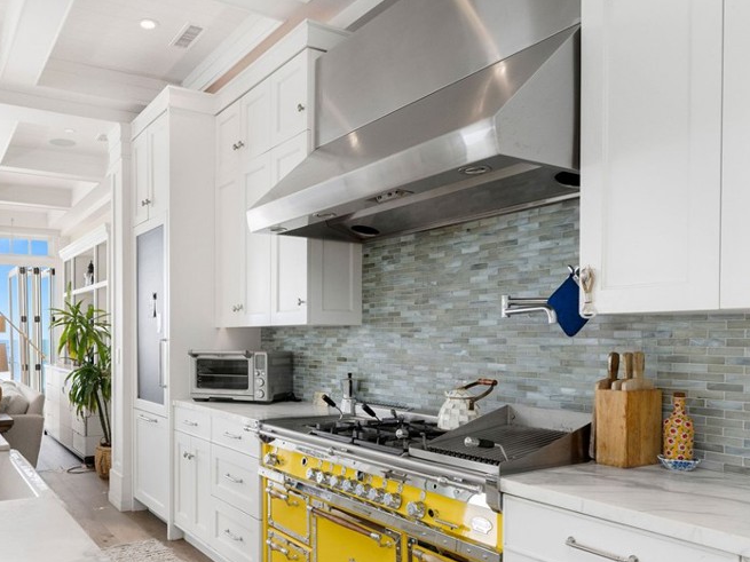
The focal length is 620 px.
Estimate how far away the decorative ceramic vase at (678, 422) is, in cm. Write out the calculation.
Endpoints: (678, 391), (678, 461)
Real span: about 21.8 cm
Apparent span = 461 - 391 = 70 px
Depth = focal length * real span / apparent span = 620 * 21.8 / 70 = 193.1 cm
